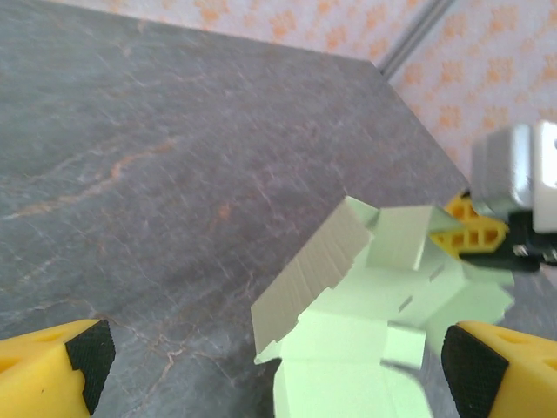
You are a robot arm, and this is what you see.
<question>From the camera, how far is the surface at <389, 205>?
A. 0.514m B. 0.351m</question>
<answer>A. 0.514m</answer>
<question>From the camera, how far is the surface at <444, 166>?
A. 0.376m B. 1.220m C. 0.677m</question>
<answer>C. 0.677m</answer>
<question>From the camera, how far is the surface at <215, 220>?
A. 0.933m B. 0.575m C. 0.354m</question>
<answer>C. 0.354m</answer>
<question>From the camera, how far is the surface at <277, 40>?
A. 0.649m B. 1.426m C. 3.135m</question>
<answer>A. 0.649m</answer>
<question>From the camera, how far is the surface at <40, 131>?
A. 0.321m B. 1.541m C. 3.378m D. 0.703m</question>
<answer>A. 0.321m</answer>
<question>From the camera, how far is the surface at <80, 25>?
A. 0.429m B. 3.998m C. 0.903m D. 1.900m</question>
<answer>A. 0.429m</answer>
